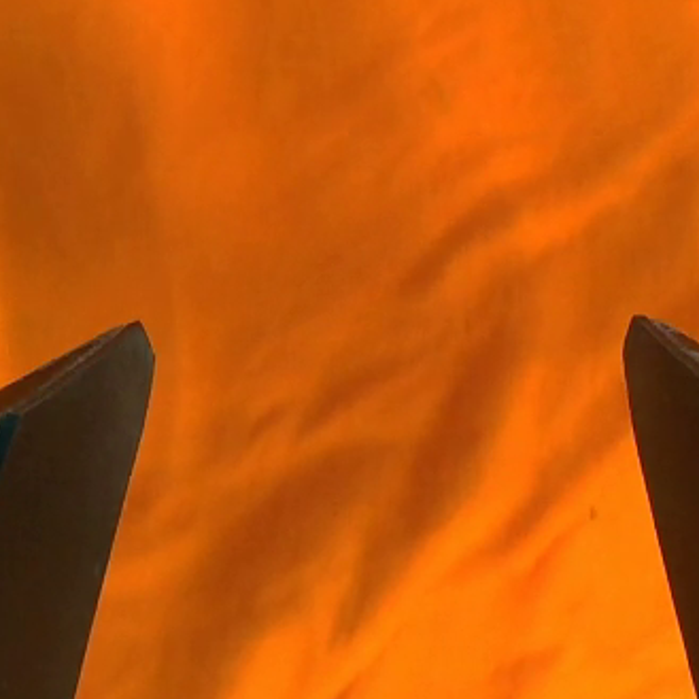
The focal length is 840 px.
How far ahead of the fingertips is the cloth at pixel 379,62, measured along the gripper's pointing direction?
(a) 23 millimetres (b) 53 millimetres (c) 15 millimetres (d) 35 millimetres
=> (b)
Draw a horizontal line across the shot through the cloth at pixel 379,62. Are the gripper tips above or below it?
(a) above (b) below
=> (b)
